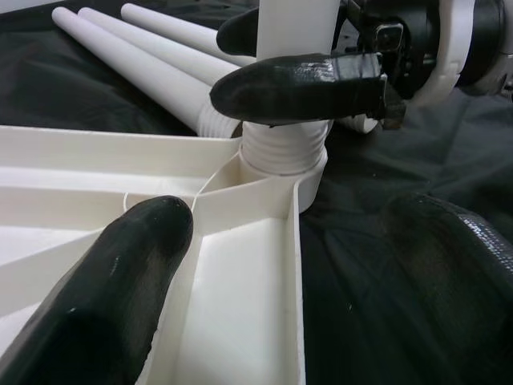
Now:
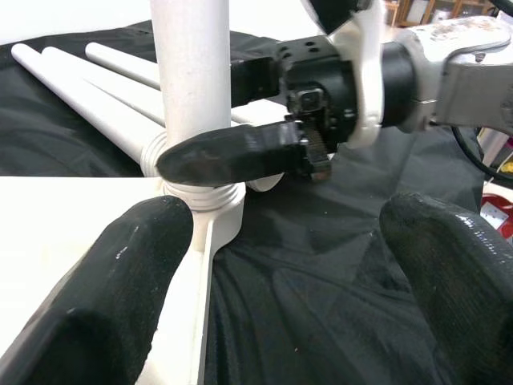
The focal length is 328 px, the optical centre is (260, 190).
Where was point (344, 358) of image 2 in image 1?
[401, 316]
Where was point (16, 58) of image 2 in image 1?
[56, 21]
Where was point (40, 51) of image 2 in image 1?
[77, 13]
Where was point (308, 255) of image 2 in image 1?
[359, 216]
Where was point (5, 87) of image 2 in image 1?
[45, 45]
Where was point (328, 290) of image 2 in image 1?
[382, 251]
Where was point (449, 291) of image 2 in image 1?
on the gripper
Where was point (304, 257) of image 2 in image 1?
[356, 218]
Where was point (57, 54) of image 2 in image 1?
[93, 13]
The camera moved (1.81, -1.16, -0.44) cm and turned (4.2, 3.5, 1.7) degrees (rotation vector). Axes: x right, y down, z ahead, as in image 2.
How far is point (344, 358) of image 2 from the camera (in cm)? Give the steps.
In image 1: (401, 316)
Lens distortion: small
With the camera's turn undone = (401, 316) rotated by (-4.2, -3.5, -1.7) degrees = (386, 337)
Shift in x = 386 - 344 = 42 px
Pixels from centre = 386 - 260 = 126 px
Depth = (focal length * move right - pixels from centre * move ahead) / shift = (328 * 1.81 - 126 * (-0.44)) / 42 = (593.68 - (-55.44)) / 42 = 649.12 / 42 = 15.5 cm
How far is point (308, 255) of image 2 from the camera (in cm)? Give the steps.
In image 1: (359, 216)
Lens distortion: small
With the camera's turn undone = (359, 216) rotated by (-4.2, -3.5, -1.7) degrees = (339, 237)
Shift in x = 339 - 308 = 31 px
Pixels from centre = 339 - 260 = 79 px
Depth = (focal length * move right - pixels from centre * move ahead) / shift = (328 * 1.81 - 79 * (-0.44)) / 31 = (593.68 - (-34.76)) / 31 = 628.44 / 31 = 20.3 cm
